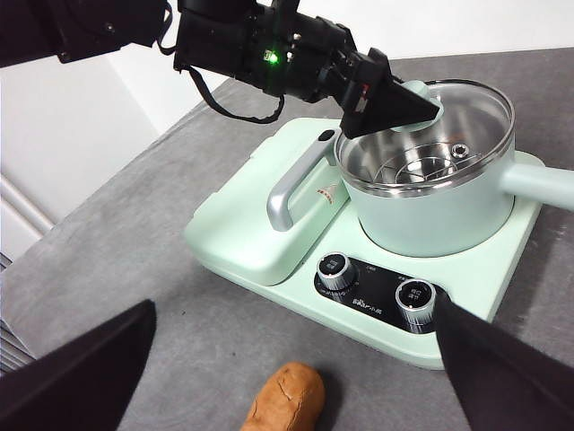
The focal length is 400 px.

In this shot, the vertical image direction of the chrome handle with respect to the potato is up.
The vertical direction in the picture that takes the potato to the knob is up.
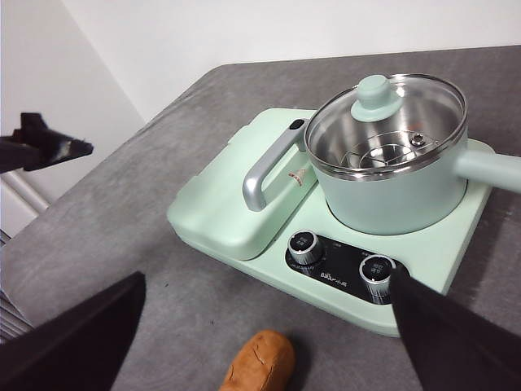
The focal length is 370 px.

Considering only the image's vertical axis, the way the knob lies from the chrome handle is down.
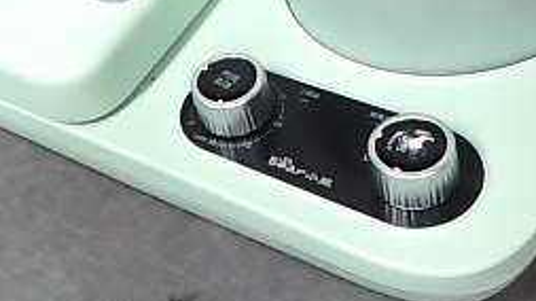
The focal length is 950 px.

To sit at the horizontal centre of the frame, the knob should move left.
